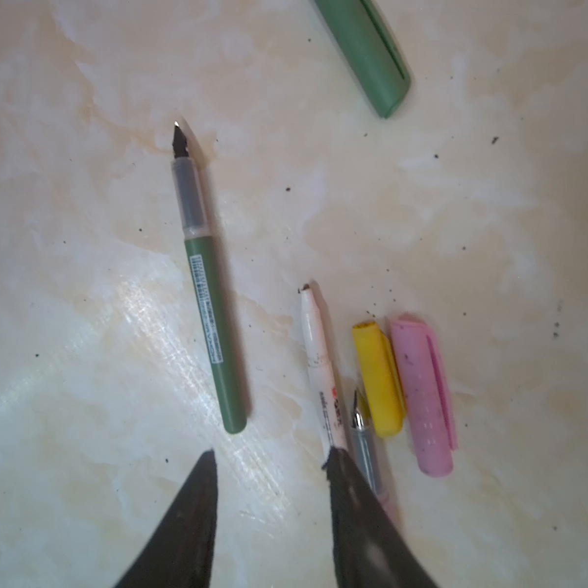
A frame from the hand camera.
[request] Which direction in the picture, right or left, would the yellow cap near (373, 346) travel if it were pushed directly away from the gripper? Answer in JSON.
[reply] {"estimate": "right"}
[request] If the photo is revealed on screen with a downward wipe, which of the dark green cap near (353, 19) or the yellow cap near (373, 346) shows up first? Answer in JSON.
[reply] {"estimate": "the dark green cap"}
